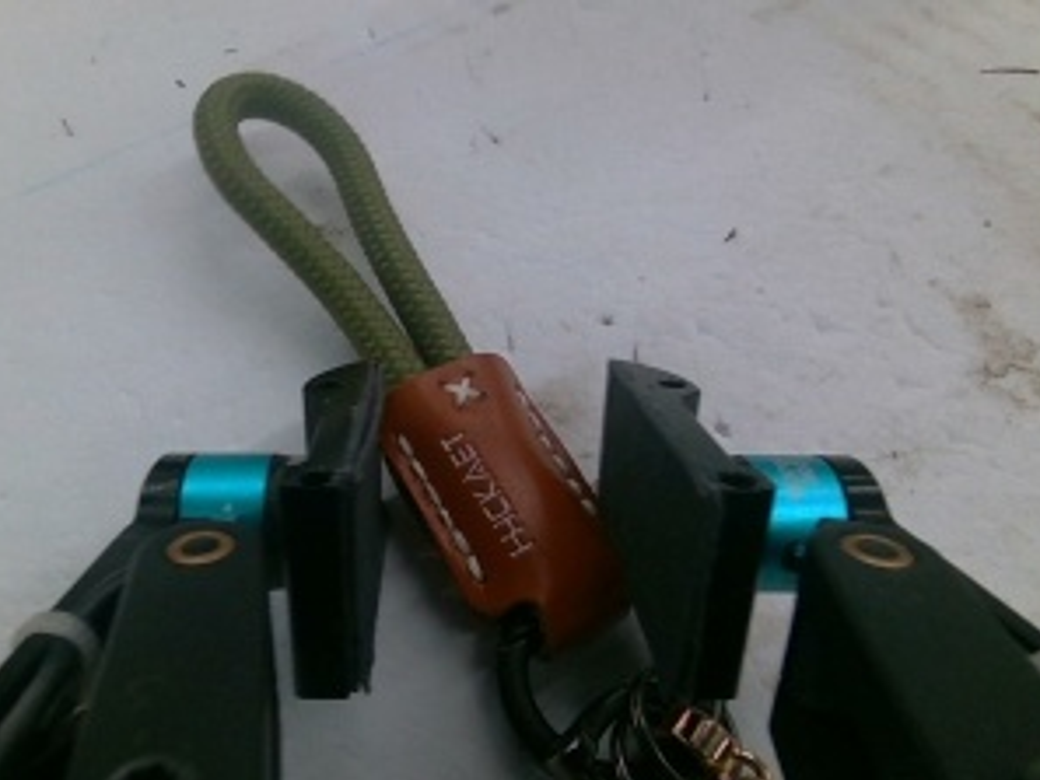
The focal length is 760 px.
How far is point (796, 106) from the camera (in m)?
0.152
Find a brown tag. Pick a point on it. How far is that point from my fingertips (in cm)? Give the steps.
Where the fingertips would meet: at (492, 470), depth: about 11.4 cm
Brown tag: at (481, 463), depth: about 8.8 cm
Ahead = object depth - fingertip depth = 8.8 - 11.4 = -2.6 cm
Right of the fingertips: about -0.3 cm
Down from the fingertips: about -0.2 cm
Distance = sqrt(ahead^2 + right^2 + down^2) = sqrt((-2.6)^2 + (-0.3)^2 + (-0.2)^2) = 2.6 cm
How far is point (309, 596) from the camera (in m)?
0.071
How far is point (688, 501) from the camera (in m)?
0.073
